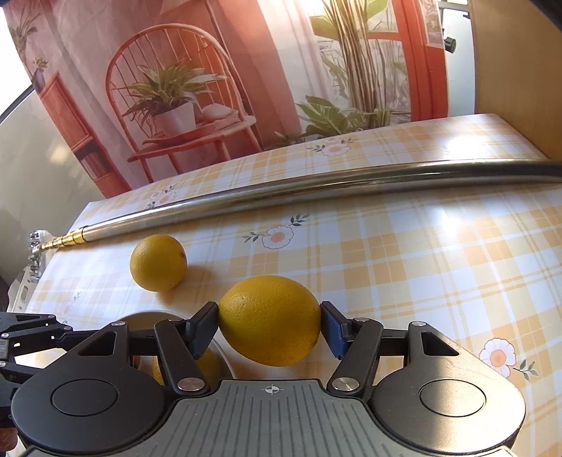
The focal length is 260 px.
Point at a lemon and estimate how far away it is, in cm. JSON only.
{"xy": [269, 320], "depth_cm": 11.5}
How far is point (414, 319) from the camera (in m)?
0.157
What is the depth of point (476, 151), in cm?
24.3
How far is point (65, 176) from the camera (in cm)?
95.4
